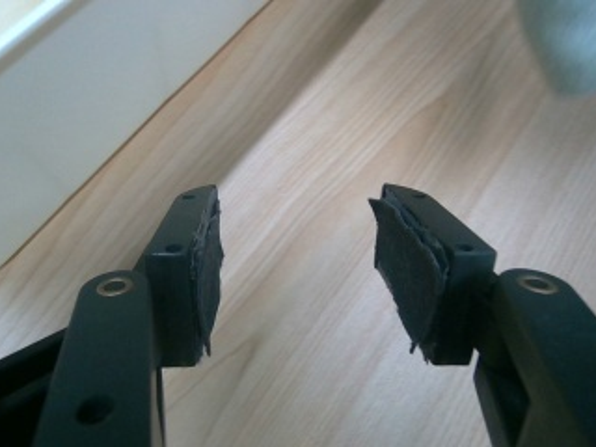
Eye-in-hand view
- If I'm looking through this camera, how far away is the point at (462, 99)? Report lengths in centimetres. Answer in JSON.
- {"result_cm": 20.0}
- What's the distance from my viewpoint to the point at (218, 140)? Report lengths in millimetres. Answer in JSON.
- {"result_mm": 174}
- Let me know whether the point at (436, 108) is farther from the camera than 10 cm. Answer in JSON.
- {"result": true}
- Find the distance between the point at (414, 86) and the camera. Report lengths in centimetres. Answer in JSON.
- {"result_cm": 19.8}
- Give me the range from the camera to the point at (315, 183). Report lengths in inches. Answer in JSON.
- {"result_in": 6.9}
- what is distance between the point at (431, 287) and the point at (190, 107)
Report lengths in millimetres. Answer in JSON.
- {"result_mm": 136}
